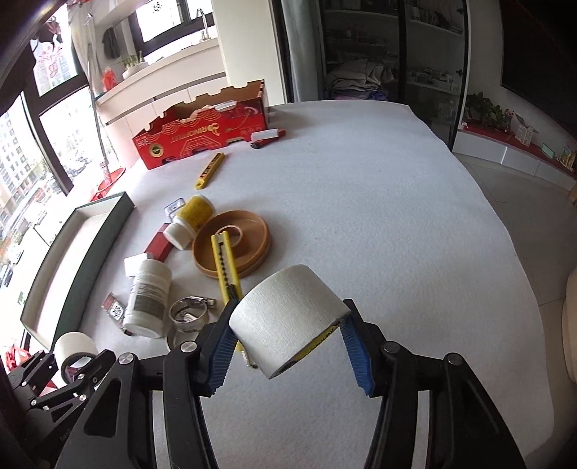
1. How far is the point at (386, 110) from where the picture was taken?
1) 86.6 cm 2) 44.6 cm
2
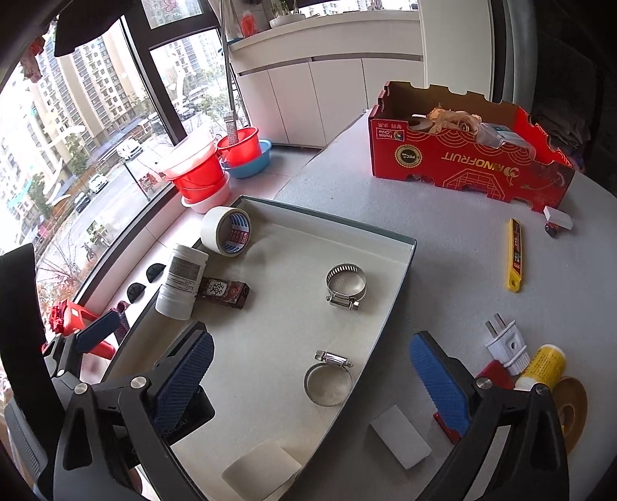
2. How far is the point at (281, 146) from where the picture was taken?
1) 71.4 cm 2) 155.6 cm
2
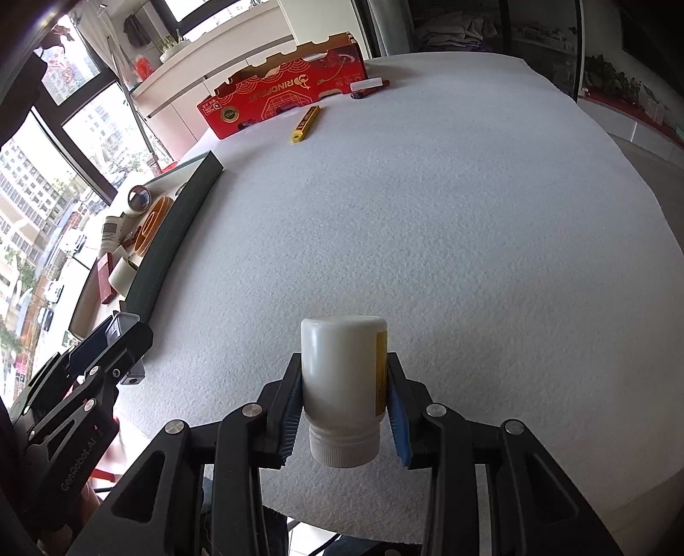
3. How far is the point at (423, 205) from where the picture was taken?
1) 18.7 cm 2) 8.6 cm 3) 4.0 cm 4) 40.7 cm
1
